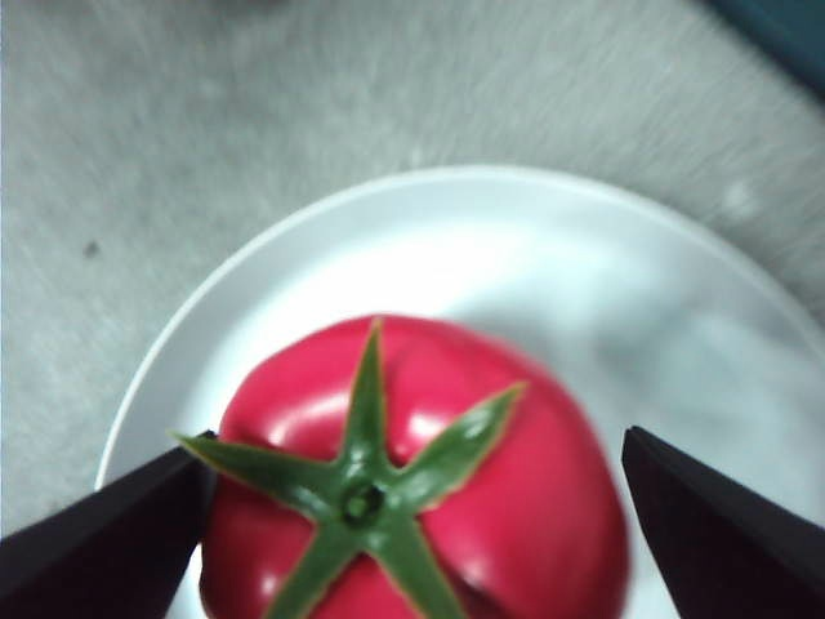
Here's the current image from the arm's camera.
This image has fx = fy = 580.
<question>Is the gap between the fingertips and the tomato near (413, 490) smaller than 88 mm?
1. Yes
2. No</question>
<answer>1. Yes</answer>
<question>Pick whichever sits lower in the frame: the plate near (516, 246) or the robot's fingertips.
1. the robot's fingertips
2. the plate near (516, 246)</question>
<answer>1. the robot's fingertips</answer>
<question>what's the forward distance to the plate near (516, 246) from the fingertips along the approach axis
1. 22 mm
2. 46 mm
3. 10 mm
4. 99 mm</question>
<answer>2. 46 mm</answer>
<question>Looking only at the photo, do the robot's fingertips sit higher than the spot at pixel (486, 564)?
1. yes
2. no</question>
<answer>1. yes</answer>
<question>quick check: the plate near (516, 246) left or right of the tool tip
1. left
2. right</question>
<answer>2. right</answer>
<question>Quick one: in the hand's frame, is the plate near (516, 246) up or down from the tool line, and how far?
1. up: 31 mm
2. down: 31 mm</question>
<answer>1. up: 31 mm</answer>
